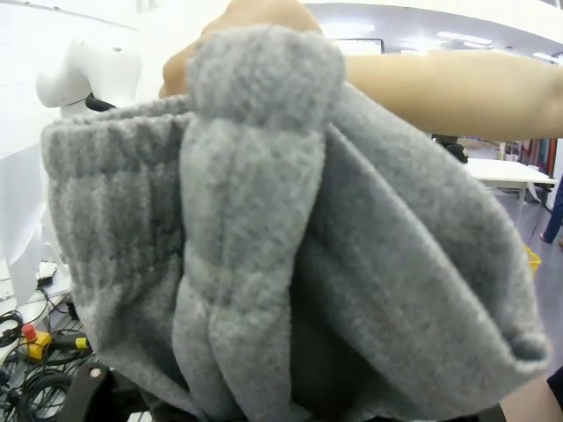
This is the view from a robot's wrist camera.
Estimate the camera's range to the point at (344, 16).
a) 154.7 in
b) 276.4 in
a
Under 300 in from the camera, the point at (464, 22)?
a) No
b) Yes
b
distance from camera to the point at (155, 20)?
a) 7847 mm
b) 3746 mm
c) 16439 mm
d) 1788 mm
b
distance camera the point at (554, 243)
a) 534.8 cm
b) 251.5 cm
b
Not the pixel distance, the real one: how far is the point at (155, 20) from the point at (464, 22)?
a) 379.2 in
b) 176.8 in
b
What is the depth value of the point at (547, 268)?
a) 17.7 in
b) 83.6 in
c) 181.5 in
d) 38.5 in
b
